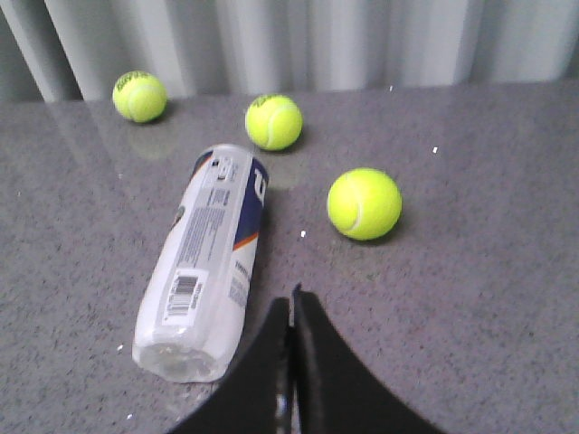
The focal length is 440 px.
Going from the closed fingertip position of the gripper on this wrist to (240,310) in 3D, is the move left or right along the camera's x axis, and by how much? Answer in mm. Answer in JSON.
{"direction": "left", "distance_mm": 36}

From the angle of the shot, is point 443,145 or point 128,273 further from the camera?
point 443,145

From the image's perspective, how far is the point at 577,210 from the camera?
430 millimetres

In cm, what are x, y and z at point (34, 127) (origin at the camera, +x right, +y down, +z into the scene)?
(-35.2, -11.0, 62.8)

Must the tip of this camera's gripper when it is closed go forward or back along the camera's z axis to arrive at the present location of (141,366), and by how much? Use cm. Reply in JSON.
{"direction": "forward", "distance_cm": 18.8}

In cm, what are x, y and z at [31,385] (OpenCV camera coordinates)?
(-18.9, 13.3, 33.3)

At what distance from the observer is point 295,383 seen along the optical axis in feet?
0.304

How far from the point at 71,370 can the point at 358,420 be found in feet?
1.113

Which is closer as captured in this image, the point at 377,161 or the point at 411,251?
the point at 411,251

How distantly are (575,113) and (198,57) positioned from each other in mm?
508

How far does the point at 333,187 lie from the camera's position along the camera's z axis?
40.6cm

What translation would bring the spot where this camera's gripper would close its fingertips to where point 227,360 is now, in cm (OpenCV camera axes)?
(-4.3, 7.1, 18.4)

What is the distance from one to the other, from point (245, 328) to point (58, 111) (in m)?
0.492

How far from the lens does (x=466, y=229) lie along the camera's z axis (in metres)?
0.422

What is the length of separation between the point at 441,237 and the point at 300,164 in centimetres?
18.3

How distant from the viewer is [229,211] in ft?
1.193

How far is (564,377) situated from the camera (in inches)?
12.16

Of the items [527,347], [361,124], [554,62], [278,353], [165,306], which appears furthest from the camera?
[554,62]

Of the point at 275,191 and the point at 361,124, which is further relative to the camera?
the point at 361,124

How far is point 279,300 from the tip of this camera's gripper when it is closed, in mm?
13

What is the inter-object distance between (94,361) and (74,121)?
0.406 metres

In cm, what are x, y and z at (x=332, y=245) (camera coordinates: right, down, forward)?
(4.3, 3.7, 41.7)

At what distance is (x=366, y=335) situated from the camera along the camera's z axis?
1.129 ft

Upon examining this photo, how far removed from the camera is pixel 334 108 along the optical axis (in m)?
0.619

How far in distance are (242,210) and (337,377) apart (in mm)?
303

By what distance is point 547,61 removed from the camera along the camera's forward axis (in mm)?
632

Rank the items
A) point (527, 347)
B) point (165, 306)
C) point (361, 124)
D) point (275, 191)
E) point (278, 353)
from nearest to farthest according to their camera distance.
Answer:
point (278, 353) → point (165, 306) → point (527, 347) → point (275, 191) → point (361, 124)
